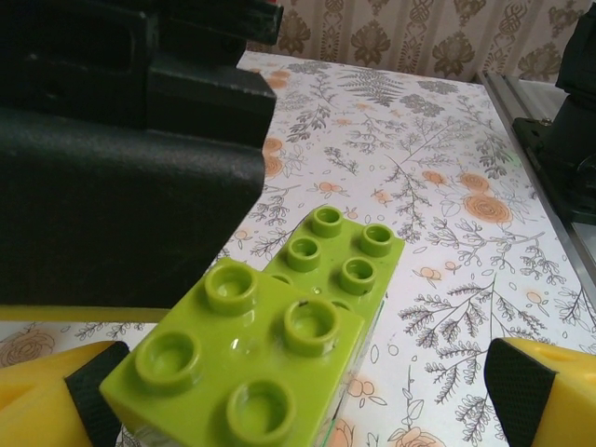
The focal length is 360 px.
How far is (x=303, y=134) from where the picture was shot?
15.40 inches

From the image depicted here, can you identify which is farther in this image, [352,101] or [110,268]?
[352,101]

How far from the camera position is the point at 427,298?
23.0cm

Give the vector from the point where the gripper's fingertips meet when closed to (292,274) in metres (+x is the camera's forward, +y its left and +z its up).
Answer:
(0.003, 0.004, 0.021)

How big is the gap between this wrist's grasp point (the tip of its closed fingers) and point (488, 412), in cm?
13.7

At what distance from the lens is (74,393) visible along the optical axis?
0.072 meters

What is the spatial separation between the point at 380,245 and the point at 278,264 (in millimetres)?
29

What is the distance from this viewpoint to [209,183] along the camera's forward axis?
59 millimetres

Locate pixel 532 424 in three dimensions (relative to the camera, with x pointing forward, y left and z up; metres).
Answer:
(0.076, -0.049, -0.043)

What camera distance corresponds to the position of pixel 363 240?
0.345 feet

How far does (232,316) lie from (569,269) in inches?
11.27

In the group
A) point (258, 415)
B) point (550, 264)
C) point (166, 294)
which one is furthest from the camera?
point (550, 264)

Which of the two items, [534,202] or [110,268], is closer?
[110,268]

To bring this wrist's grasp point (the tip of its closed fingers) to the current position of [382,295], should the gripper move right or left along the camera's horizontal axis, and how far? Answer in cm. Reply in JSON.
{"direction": "right", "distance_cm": 1.9}

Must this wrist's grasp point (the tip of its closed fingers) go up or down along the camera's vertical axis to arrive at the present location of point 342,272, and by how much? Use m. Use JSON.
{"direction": "up", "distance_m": 0.022}

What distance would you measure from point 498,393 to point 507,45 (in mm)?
661

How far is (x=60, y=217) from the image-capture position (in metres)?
0.057

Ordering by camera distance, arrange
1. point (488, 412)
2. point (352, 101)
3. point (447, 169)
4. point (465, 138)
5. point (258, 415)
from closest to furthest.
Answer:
1. point (258, 415)
2. point (488, 412)
3. point (447, 169)
4. point (465, 138)
5. point (352, 101)

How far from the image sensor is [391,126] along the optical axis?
424mm

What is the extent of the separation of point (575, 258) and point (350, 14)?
1.707 ft

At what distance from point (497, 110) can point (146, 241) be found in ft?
1.775

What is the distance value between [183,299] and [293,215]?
22.3 centimetres

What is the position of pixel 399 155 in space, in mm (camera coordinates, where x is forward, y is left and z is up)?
(371, -100, 71)

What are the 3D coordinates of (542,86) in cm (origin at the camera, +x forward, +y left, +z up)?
(57.6, -38.7, 22.2)

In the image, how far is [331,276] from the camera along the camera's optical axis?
9.8cm

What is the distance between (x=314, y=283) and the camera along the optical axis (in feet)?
0.312
